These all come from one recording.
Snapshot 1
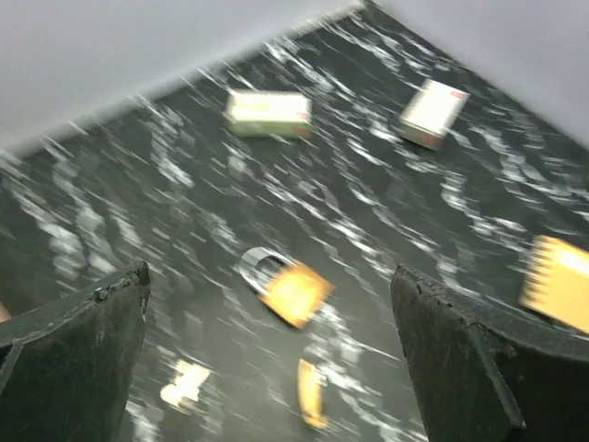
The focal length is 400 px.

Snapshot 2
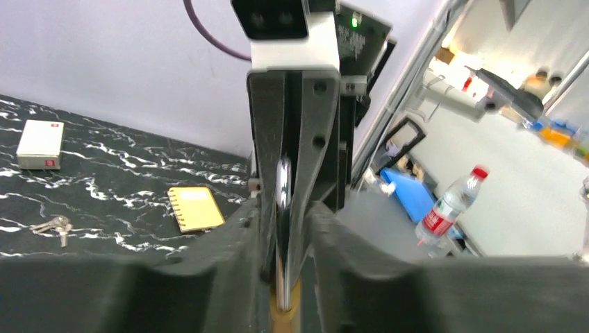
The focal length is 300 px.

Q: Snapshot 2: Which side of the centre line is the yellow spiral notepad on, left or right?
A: left
